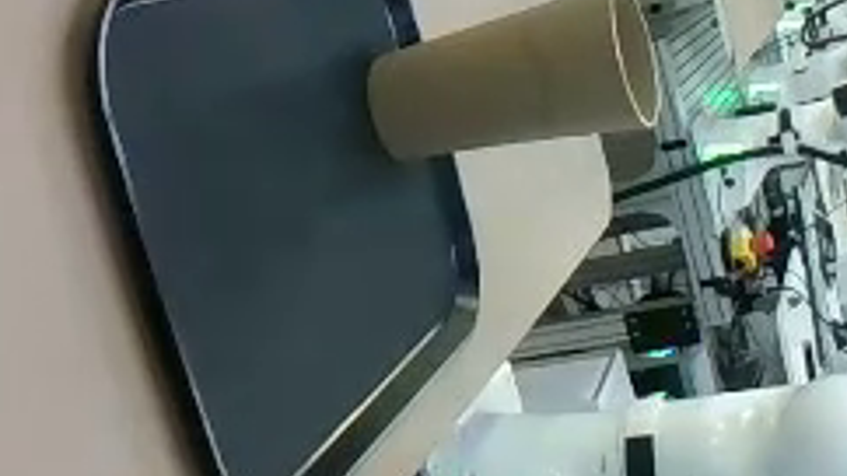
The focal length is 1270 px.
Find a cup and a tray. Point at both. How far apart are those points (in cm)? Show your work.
Cup: at (568, 64), depth ~ 68.7 cm
Tray: at (306, 257), depth ~ 64.4 cm
Difference in the image plane ~ 17.0 cm
Depth difference = 68.7 - 64.4 = 4.3 cm
Straight-line distance = sqrt(difference in the image plane**2 + depth difference**2) = sqrt(17.0**2 + 4.3**2) = 17.5 cm
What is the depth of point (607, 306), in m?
2.863
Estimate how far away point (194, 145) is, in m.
0.565
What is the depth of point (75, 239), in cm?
48.0
